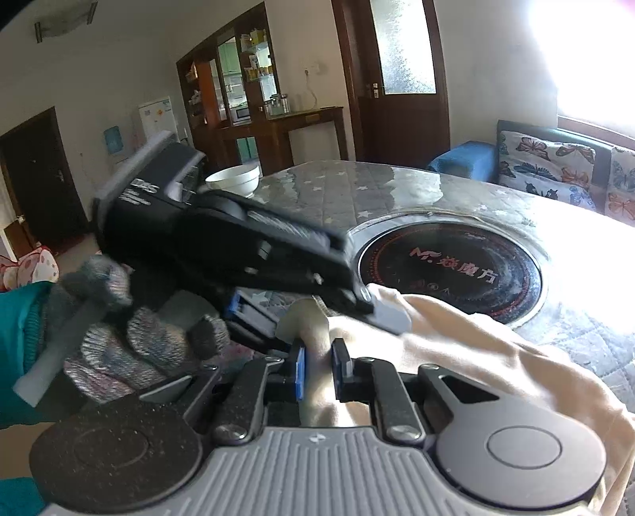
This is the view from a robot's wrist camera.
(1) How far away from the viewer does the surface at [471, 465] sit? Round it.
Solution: 0.04 m
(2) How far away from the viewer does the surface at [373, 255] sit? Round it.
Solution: 0.37 m
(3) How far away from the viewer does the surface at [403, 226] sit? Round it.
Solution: 0.43 m
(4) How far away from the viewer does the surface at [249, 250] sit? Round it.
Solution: 0.14 m
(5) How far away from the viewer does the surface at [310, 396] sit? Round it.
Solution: 0.13 m
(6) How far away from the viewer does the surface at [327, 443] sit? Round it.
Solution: 0.05 m
